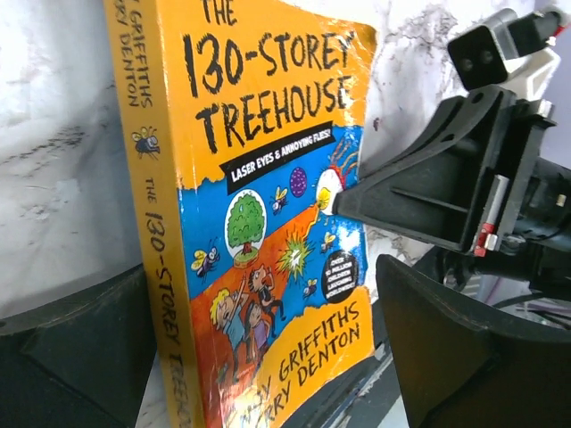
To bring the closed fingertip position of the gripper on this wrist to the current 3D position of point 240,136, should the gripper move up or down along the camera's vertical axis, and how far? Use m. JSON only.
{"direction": "up", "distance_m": 0.047}

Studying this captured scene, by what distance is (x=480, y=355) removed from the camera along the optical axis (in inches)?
2.67

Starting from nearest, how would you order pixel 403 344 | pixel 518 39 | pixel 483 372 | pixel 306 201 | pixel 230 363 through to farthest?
pixel 483 372 < pixel 403 344 < pixel 230 363 < pixel 306 201 < pixel 518 39

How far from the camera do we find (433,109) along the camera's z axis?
1.037 ft

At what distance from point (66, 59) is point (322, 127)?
100mm

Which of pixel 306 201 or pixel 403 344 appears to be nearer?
pixel 403 344

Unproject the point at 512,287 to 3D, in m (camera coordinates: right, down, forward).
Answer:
(0.357, 0.110, 0.552)

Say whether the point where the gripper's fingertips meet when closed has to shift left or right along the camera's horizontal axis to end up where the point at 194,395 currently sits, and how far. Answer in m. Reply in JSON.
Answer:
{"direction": "left", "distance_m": 0.028}

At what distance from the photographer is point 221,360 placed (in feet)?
0.43

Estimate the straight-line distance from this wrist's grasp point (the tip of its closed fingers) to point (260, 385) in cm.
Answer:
5.4

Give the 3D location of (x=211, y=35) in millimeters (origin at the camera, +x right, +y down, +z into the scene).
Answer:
(-24, -56, 107)

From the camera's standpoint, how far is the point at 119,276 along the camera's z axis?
4.47 inches

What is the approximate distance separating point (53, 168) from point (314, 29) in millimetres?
111

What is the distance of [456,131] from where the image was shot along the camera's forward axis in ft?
0.67

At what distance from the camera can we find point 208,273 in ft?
0.40

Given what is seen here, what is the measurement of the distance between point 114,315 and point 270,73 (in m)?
0.10

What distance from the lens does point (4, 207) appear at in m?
0.11

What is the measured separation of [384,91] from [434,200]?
0.10m

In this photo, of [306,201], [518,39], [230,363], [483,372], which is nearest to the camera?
[483,372]

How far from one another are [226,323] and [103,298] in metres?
0.05

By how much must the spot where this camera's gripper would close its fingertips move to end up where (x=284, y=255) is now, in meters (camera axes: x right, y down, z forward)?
(0.005, -0.002, 0.005)

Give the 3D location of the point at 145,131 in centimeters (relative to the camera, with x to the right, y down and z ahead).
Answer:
(-4.3, -2.6, 10.5)

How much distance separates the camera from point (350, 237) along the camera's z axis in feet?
0.64

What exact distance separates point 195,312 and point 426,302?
7.4 centimetres

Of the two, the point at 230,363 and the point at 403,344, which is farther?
the point at 230,363

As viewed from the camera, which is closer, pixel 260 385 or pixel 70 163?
pixel 70 163

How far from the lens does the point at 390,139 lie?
270 millimetres
